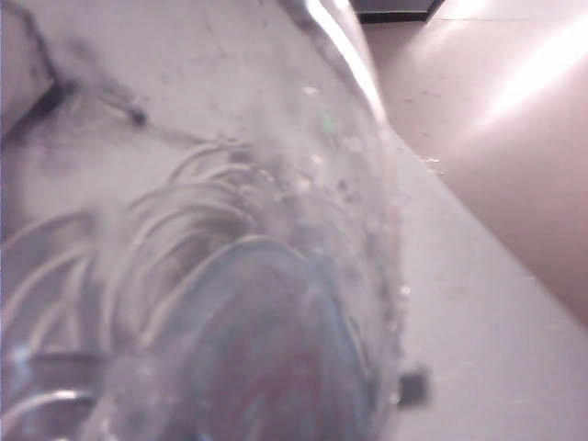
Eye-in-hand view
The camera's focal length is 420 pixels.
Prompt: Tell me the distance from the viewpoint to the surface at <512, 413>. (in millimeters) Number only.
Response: 280

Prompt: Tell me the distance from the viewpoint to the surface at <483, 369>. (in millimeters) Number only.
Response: 287

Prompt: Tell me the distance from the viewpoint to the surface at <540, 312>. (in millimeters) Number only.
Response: 340

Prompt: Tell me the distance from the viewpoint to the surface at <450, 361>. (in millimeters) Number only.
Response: 277

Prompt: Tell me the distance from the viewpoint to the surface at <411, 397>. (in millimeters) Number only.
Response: 252

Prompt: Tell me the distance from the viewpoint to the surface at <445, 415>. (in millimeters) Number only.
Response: 257

